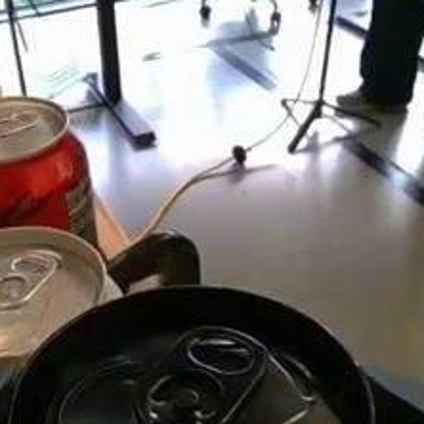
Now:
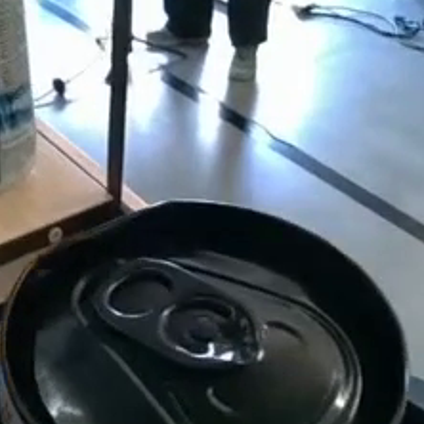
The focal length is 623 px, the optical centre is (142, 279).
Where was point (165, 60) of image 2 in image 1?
[355, 127]
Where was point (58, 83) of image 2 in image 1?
[238, 150]
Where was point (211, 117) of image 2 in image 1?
[403, 198]
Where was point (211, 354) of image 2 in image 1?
moved
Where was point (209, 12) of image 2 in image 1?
[412, 73]
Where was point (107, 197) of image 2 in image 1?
out of view
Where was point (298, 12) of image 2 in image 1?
out of view
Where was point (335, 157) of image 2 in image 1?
out of view
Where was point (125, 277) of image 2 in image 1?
moved
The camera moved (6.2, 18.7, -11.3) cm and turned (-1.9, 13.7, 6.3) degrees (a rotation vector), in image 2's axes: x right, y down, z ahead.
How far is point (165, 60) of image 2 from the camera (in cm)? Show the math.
Same point in image 1: (355, 127)
Lens distortion: small
Without the rotation = (355, 127) rotated by (1.9, -13.7, -6.3) degrees = (182, 99)
Disparity in y = 99 - 60 = 39 px
Pixels from centre = 99 - 279 = -180 px
Depth = (focal length · move down - pixels from centre · move ahead) / disparity = (623 · 18.7 - (-180) · (-11.3)) / 39 = (11650.1 - 2034) / 39 = 9616.1 / 39 = 246.6 cm
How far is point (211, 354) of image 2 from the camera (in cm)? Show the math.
Same point in image 1: it moved, so can't triangulate
Depth ≈ 8.3 cm
